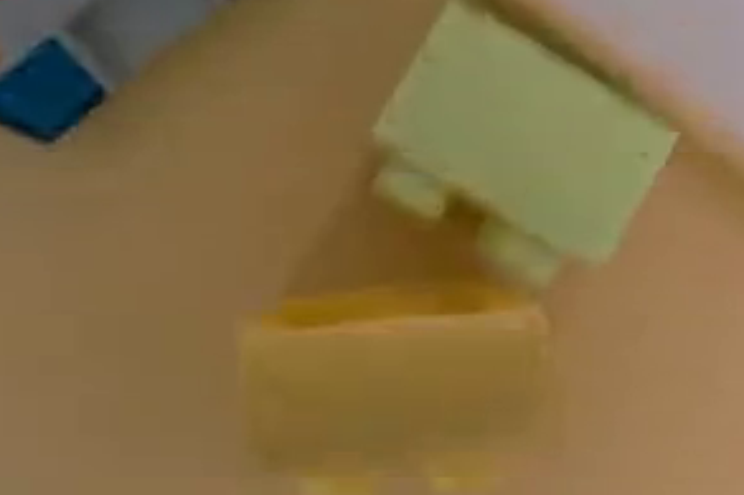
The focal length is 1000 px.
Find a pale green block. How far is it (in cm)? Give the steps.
Location: (491, 112)
Endpoints: (412, 67), (639, 202)
Span in the image = √((639 - 412)² + (202 - 67)²) = 264 px
Physical span ≈ 3.2 cm
Depth = focal length · physical span / span in the image = 1000 · 3.2 / 264 = 12.1 cm
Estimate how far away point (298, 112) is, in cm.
14.8
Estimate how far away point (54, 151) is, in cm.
14.7
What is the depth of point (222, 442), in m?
0.149
